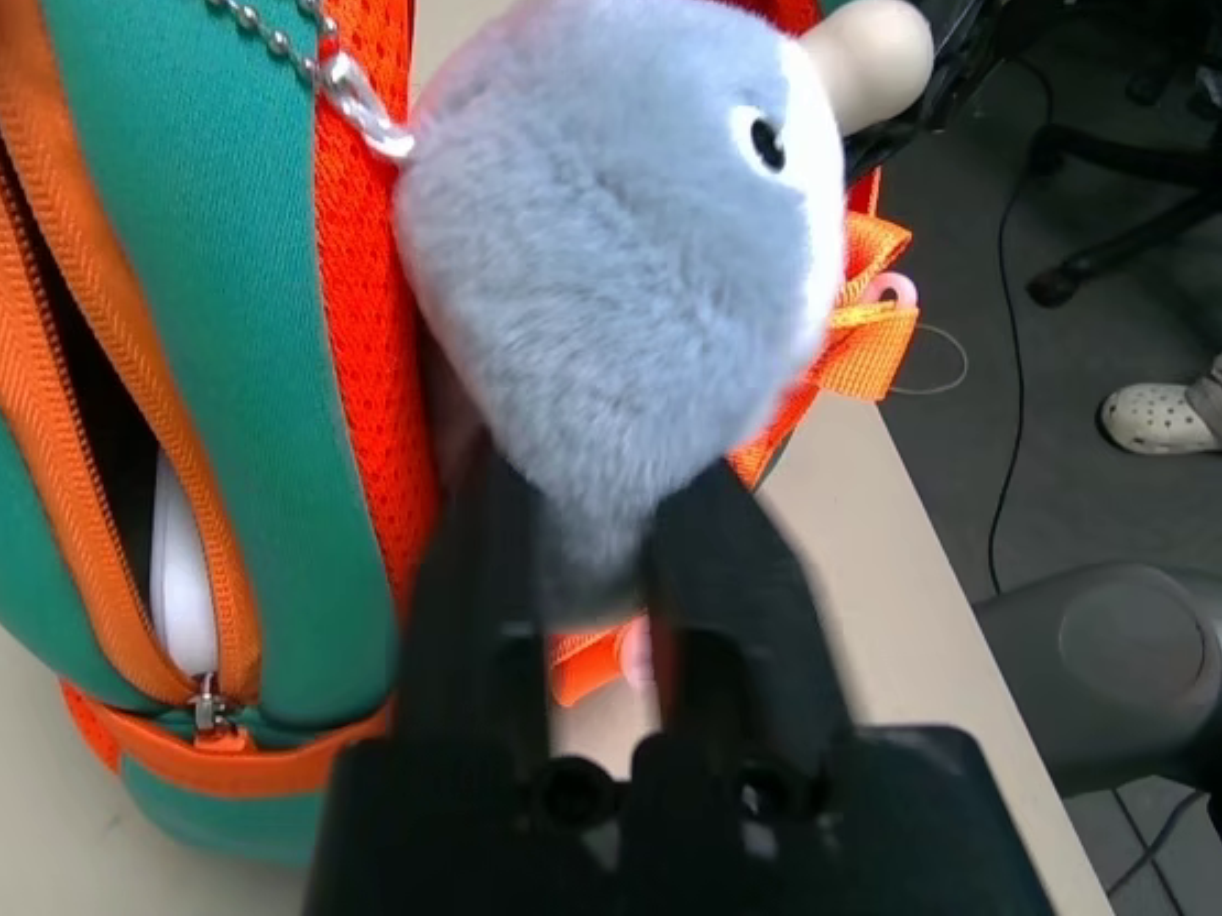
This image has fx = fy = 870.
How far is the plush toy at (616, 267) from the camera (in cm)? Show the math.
Actual size ≈ 5.5 cm
Edge pixels: (399, 179), (817, 349)
Size in the image = sqrt((817 - 399)^2 + (349 - 179)^2) = 451 px
Distance = focal length * actual size / size in the image = 870 * 5.5 / 451 = 10.6 cm
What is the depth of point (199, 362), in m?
0.105
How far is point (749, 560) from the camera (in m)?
0.085
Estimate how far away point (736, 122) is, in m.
0.098
